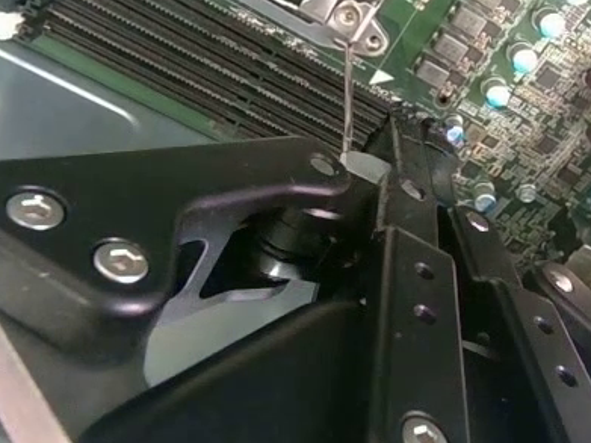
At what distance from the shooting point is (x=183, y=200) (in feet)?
0.28

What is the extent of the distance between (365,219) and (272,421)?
53mm

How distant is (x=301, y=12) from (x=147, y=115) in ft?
0.23

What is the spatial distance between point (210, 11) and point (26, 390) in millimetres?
154

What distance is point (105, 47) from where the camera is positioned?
0.682 feet

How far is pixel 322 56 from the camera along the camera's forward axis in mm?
202

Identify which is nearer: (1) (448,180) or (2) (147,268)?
(2) (147,268)

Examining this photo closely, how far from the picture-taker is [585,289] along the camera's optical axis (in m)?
0.11

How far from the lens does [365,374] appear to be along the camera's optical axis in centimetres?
7.2

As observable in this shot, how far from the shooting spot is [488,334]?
0.308 ft

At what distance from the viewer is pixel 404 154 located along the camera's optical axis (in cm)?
13.4

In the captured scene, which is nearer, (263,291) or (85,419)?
(85,419)

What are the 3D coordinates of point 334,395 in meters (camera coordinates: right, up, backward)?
(0.005, -0.021, -0.074)

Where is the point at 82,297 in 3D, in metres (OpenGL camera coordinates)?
(-0.022, -0.008, -0.067)

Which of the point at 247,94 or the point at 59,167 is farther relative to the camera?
the point at 247,94

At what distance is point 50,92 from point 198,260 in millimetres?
142

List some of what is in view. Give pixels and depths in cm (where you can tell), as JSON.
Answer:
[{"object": "thin wire locking lever", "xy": [349, 92]}, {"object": "cpu cover", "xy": [340, 0], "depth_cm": 18.5}]

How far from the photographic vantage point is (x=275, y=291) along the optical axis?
0.363ft
